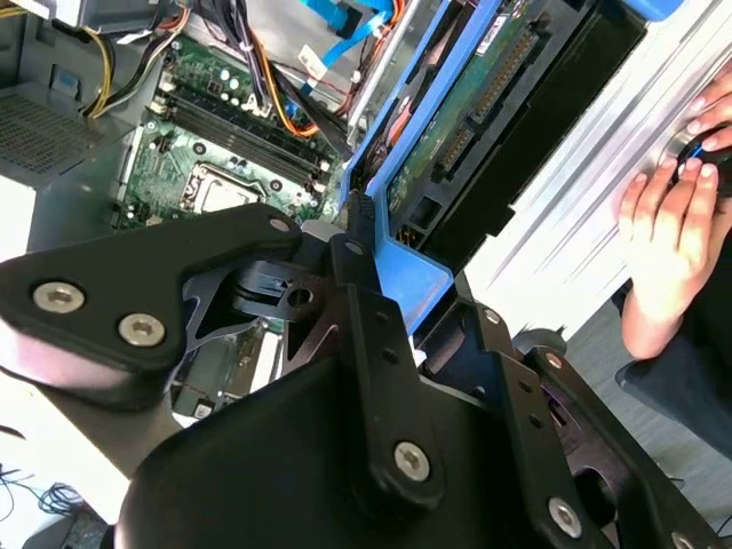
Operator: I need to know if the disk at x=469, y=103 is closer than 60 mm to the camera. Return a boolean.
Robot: false
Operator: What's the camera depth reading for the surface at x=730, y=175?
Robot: From the lens, the surface at x=730, y=175 is about 396 mm away.
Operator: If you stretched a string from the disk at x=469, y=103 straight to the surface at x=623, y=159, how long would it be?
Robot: Between the disk at x=469, y=103 and the surface at x=623, y=159, the distance is 389 mm.
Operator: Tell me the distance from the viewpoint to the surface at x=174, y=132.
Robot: The depth of the surface at x=174, y=132 is 397 mm.
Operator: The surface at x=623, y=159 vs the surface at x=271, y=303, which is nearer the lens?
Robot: Of the surface at x=623, y=159 and the surface at x=271, y=303, the lower depth value goes to the surface at x=271, y=303.
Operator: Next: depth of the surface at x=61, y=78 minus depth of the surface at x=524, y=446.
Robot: Depth-wise, the surface at x=61, y=78 exceeds the surface at x=524, y=446 by 302 mm.
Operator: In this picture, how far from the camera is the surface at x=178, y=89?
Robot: Looking through the camera, the surface at x=178, y=89 is about 372 mm away.
